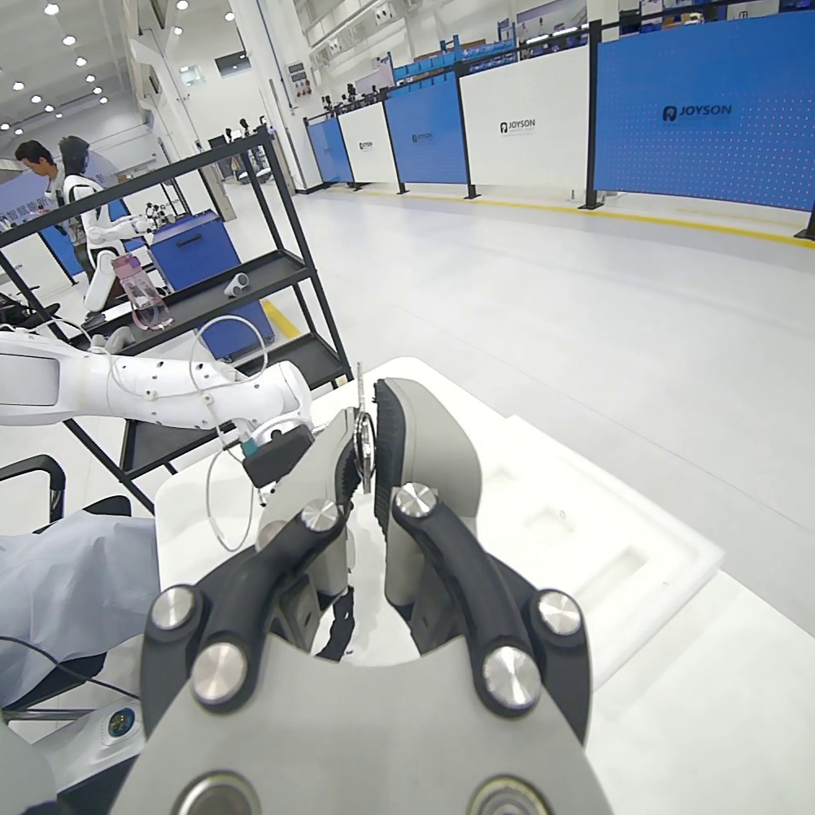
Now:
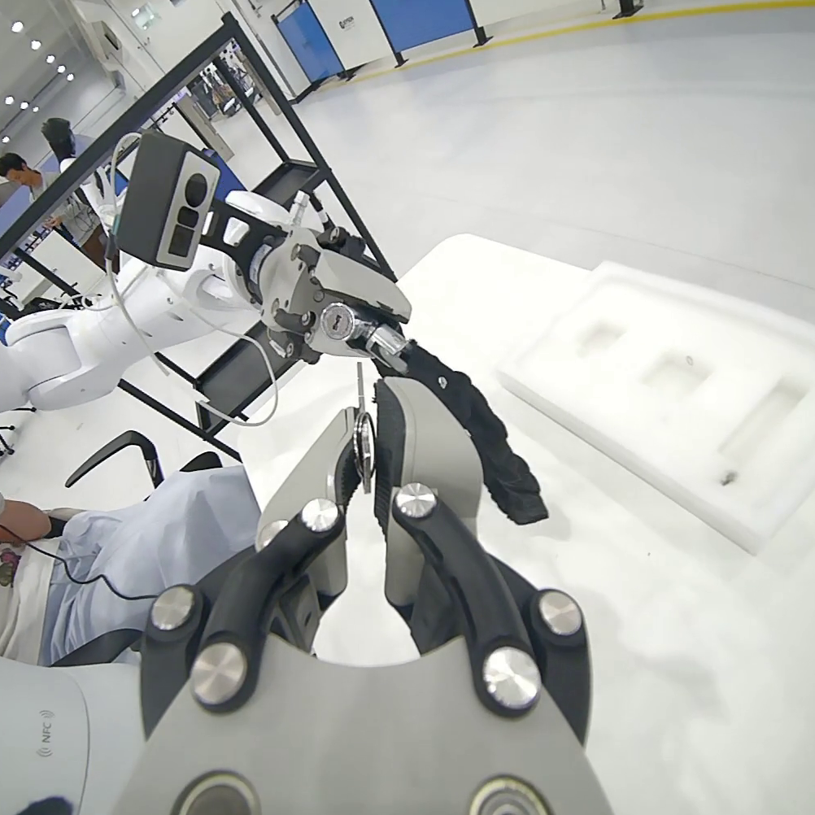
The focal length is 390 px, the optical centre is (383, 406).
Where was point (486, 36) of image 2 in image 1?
[476, 193]
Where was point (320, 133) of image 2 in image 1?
[319, 229]
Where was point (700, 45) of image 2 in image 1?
[641, 248]
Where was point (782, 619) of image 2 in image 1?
[601, 756]
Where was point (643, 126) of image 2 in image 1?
[584, 301]
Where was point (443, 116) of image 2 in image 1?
[428, 245]
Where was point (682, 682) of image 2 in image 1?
hidden
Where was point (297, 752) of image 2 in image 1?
on the gripper
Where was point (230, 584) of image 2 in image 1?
on the gripper
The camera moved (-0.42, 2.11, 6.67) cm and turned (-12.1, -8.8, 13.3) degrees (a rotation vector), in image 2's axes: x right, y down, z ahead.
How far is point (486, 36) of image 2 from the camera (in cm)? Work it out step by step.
Same point in image 1: (476, 193)
Lens distortion: too large to triangulate
Estimated depth ~ 316.6 cm
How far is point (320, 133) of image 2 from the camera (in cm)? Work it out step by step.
Same point in image 1: (319, 229)
Lens distortion: too large to triangulate
Estimated depth ~ 407.0 cm
